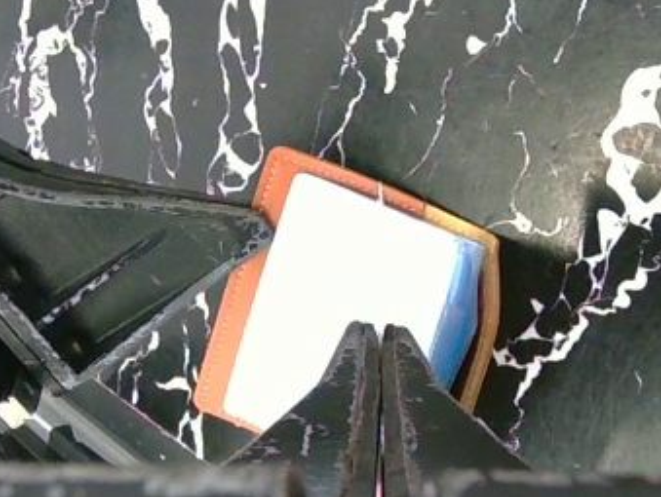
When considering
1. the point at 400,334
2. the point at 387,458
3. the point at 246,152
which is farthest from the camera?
the point at 246,152

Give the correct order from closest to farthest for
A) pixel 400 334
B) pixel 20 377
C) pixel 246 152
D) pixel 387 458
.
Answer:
1. pixel 387 458
2. pixel 400 334
3. pixel 20 377
4. pixel 246 152

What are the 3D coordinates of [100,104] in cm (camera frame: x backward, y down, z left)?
(-36.2, -6.7, 10.6)

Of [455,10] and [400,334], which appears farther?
[455,10]

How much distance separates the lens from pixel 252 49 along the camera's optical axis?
297mm

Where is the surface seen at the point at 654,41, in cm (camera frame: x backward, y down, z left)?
(-20.1, -5.6, -8.8)

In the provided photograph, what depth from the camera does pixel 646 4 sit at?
0.661 feet

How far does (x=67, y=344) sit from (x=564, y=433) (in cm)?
15.7

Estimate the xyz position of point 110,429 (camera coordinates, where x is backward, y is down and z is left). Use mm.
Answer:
(-377, 88, 106)

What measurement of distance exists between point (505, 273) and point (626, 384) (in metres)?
0.05

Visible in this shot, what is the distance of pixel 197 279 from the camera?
0.26m

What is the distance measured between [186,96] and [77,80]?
7.9 centimetres

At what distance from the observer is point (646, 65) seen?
0.666 feet

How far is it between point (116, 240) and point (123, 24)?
5.47 inches

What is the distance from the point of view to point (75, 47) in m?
0.37

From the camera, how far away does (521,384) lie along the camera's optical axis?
235 millimetres

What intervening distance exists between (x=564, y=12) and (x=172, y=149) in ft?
0.59

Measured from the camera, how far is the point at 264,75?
0.29 m

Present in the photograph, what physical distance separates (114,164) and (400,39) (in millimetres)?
165

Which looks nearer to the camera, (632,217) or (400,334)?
(400,334)

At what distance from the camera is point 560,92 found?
0.720 feet

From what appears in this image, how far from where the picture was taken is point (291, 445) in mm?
89
